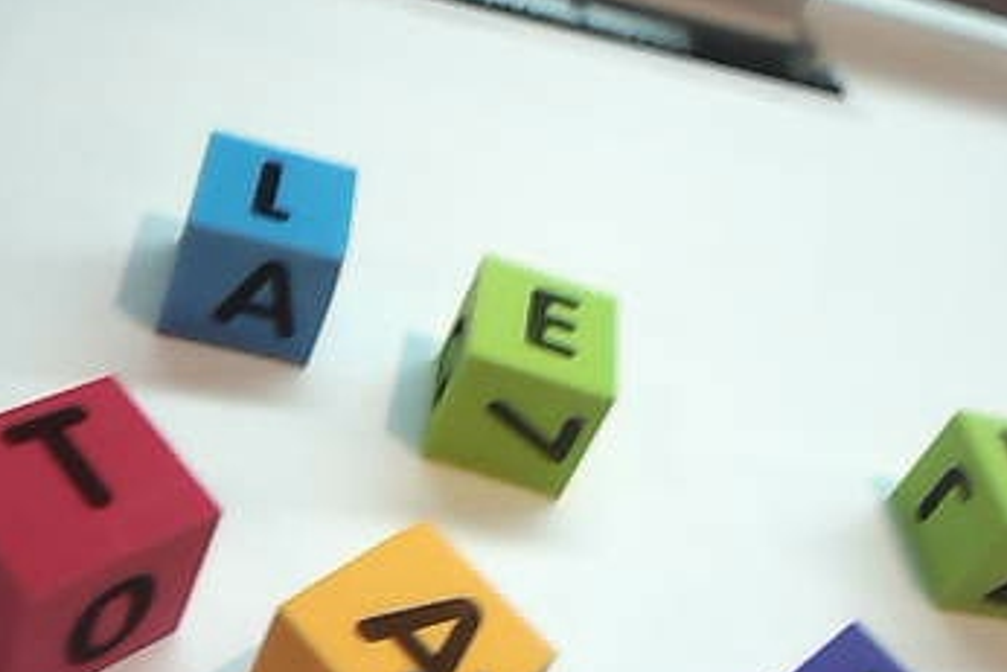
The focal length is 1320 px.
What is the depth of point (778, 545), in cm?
46.4
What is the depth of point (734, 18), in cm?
81.1
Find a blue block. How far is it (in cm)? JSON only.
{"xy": [272, 210], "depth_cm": 42.4}
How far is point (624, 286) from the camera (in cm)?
55.0
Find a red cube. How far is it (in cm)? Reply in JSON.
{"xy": [59, 525], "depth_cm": 30.5}
